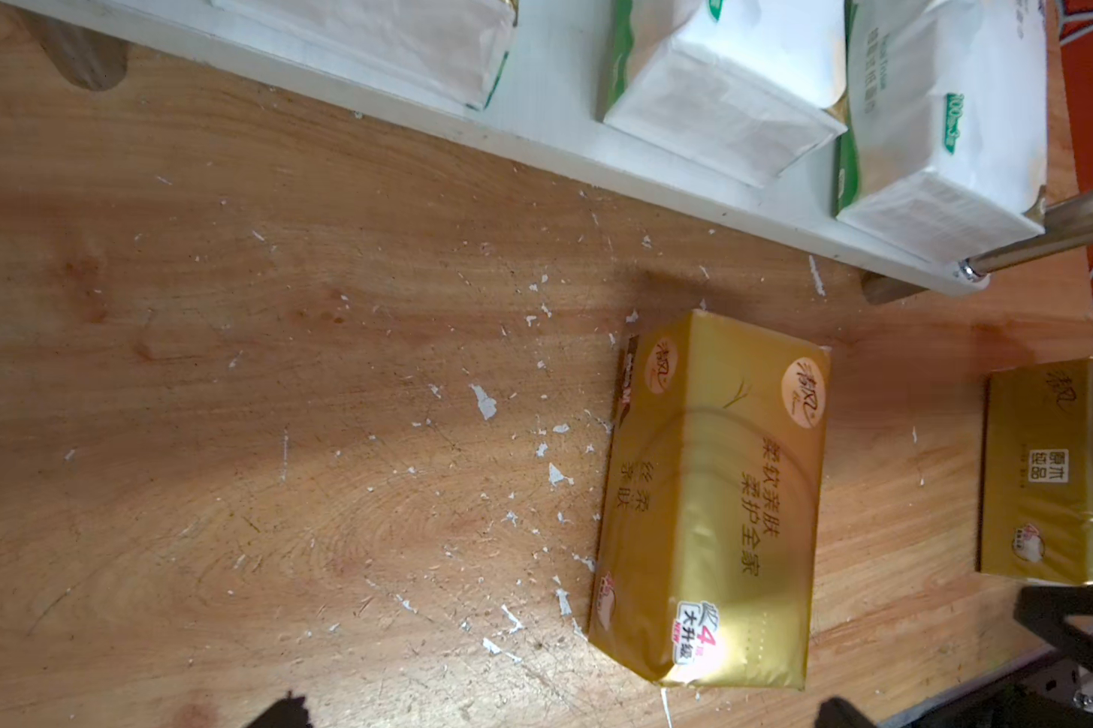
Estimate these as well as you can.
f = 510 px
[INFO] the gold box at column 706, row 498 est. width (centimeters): 10
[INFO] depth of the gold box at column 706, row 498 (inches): 9
